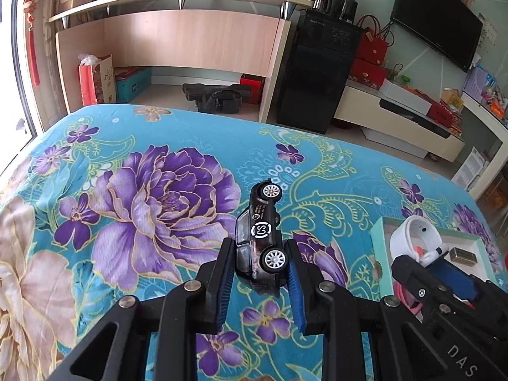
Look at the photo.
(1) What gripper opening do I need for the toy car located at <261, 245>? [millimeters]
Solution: 26 millimeters
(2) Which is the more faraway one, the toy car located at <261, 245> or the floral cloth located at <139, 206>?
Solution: the floral cloth
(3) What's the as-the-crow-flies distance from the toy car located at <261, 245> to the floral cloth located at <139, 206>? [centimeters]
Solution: 18.4 centimeters
